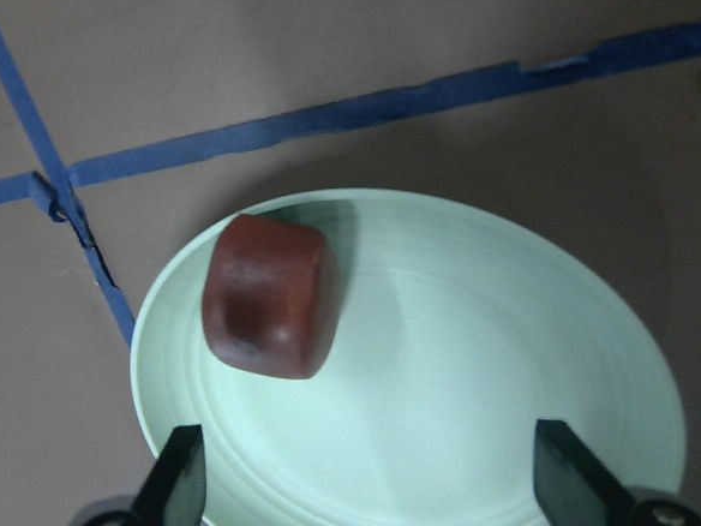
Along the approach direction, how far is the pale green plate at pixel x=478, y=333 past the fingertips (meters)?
0.041 m
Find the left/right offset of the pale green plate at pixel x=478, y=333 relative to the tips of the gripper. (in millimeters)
right 43 mm
